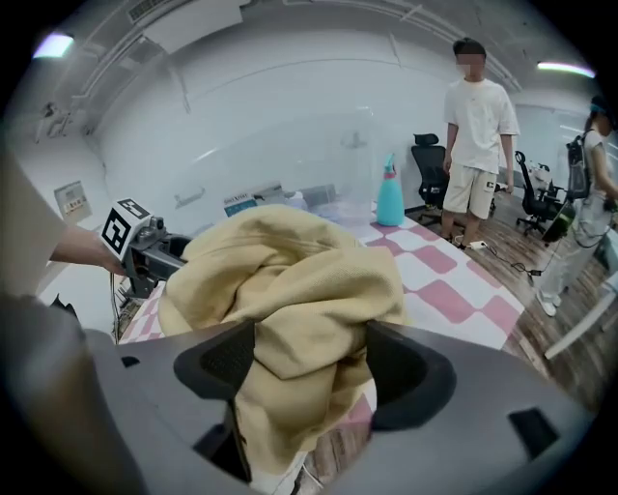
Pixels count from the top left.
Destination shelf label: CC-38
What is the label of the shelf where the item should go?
The item should go to the shelf labelled CC-38.
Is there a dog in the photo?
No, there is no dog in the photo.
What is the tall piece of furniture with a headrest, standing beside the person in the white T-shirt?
A black office chair
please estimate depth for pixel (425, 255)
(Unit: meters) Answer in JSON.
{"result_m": 0.268}
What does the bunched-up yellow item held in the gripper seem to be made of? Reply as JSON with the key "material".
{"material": "fabric"}
